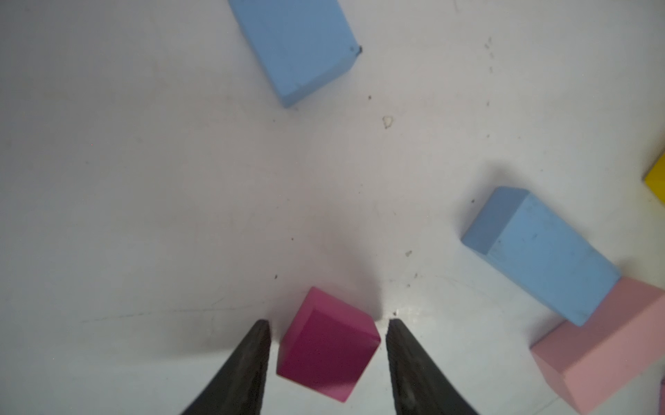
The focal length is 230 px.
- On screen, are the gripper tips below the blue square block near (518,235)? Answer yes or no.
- yes
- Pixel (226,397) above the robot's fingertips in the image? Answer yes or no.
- no
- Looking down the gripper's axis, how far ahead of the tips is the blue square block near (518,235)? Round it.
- 1 centimetre
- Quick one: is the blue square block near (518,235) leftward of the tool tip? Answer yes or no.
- no
